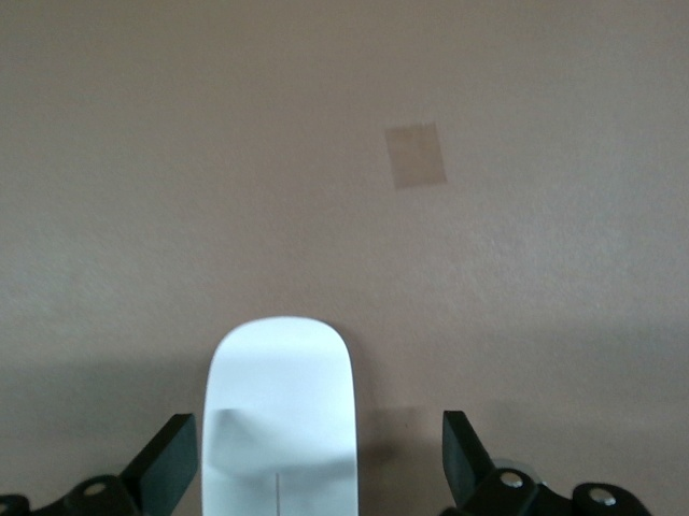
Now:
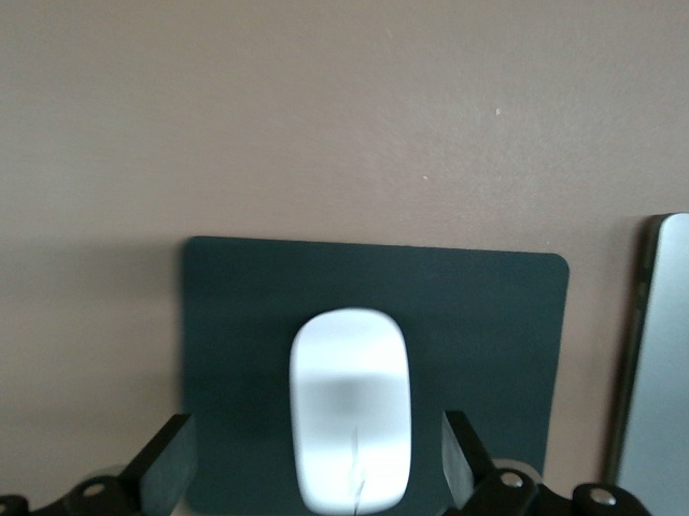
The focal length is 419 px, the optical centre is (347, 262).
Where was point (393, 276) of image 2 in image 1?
out of view
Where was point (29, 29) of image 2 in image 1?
[641, 178]
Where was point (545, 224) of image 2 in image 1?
out of view
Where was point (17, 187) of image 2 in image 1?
[630, 345]
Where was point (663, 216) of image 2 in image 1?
out of view
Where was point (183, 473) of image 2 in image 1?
on the gripper
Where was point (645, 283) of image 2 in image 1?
out of view
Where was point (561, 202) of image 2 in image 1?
out of view
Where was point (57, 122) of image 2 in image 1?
[672, 268]
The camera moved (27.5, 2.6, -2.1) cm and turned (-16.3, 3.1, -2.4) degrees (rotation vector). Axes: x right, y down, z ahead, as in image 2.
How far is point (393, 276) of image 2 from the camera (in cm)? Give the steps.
Same point in image 1: out of view, so can't triangulate
Depth: about 22.3 cm
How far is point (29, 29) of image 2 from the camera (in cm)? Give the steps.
Same point in image 1: (641, 178)
Lens distortion: small
Without the rotation = (641, 178) rotated by (16.3, -3.1, 2.4) degrees = (641, 62)
Shift in x = 641 - 29 = 612 px
Pixels from centre = 641 - 347 = 294 px
Depth = (focal length * move right - pixels from centre * move ahead) / shift = (419 * 27.5 - 294 * (-2.1)) / 612 = (11522.5 - (-617.4)) / 612 = 12139.9 / 612 = 19.8 cm
